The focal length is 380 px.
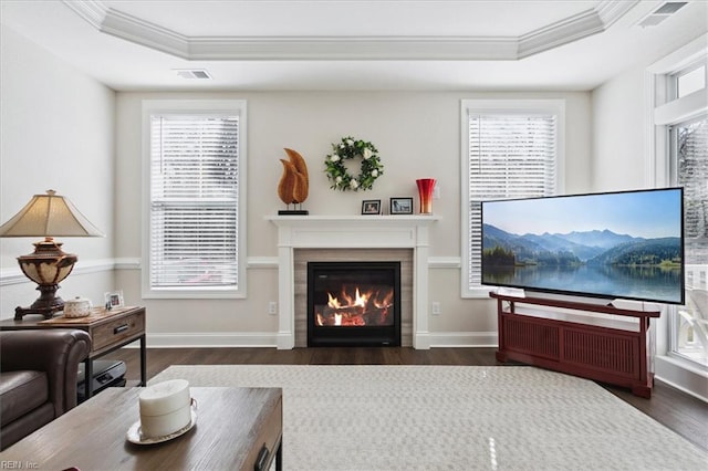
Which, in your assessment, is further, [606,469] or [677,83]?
[677,83]

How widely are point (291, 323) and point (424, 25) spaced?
116 inches

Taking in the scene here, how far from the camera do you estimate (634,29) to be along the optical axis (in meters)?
2.80

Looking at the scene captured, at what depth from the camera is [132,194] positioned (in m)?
4.00

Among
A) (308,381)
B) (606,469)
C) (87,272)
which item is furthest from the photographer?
(87,272)

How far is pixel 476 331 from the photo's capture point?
4.02 metres

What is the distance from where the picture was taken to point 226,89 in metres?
3.91

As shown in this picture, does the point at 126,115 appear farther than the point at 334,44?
Yes

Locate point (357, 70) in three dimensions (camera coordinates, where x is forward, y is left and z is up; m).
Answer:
(3.47, -0.04, 1.50)

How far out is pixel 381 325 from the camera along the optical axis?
4012mm

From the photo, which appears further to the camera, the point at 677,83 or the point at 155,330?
the point at 155,330

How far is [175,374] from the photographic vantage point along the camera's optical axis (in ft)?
10.5

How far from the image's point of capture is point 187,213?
4.01 meters

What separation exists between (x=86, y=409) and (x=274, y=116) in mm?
3195

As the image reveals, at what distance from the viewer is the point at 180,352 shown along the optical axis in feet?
12.5

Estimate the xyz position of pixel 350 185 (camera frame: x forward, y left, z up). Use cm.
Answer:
(390, 4, 51)

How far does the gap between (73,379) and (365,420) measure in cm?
161

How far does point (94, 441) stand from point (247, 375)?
2022mm

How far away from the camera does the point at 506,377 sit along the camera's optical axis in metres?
3.07

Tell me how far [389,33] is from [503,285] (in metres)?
2.42

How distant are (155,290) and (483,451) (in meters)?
3.43

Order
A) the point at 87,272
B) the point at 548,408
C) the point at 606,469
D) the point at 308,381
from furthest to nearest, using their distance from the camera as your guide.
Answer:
1. the point at 87,272
2. the point at 308,381
3. the point at 548,408
4. the point at 606,469

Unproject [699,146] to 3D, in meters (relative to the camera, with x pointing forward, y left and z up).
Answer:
(2.92, -2.63, 0.68)
